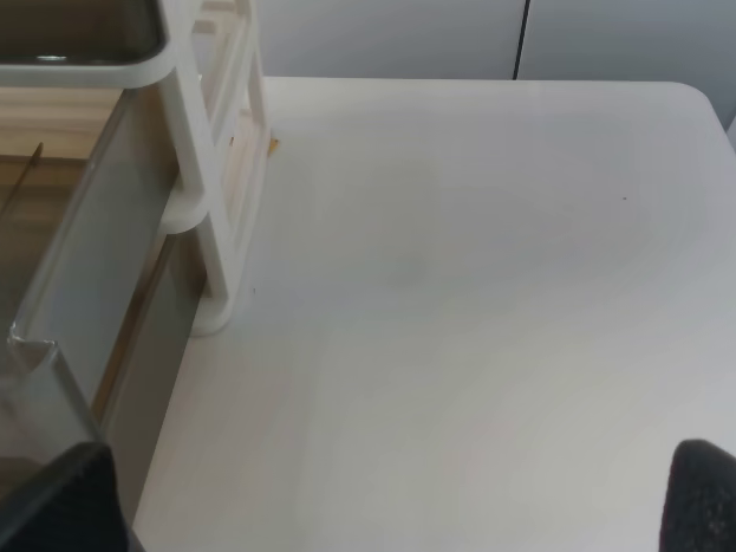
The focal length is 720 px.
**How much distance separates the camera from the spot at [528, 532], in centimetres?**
Roughly 37.6 cm

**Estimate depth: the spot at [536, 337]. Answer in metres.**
Roughly 0.457 m

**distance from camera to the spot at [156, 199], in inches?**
Roughly 14.4 in

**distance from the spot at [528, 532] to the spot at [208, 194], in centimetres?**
Roughly 24.6 cm

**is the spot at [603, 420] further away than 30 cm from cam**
Yes

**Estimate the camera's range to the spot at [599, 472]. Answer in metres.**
Roughly 0.400 m

